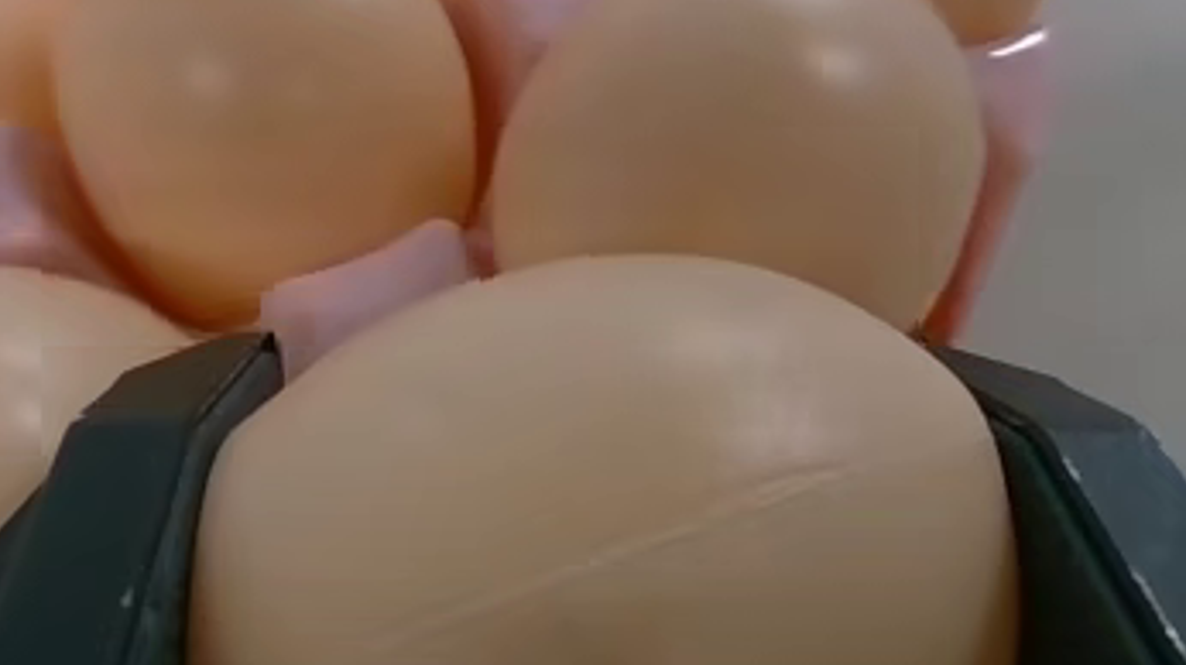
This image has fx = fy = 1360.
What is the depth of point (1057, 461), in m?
0.072
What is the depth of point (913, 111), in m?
0.096
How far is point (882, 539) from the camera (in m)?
0.067
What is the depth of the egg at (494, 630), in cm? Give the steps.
Physical span ≈ 4.2 cm
Endpoints: (200, 630), (1012, 630)
Span in the image = 1012 - 200 = 812 px
Distance from the camera = focal length * physical span / span in the image = 1360 * 4.2 / 812 = 7.0 cm
